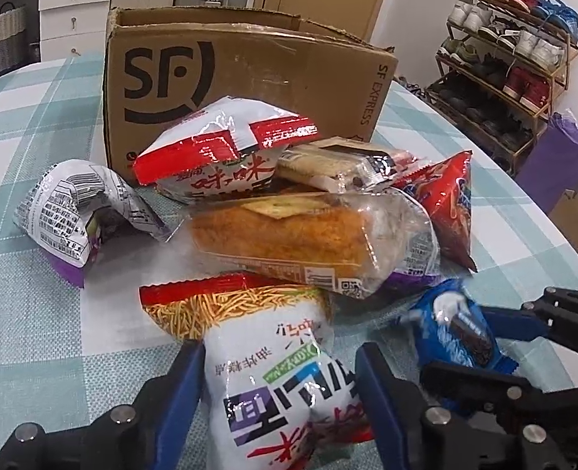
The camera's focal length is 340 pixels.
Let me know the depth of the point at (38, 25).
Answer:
138 centimetres
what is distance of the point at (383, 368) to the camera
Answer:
10 centimetres
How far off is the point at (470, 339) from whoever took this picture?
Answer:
16 centimetres
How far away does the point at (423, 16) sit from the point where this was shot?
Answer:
236 centimetres
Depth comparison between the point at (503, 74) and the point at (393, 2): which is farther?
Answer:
the point at (393, 2)
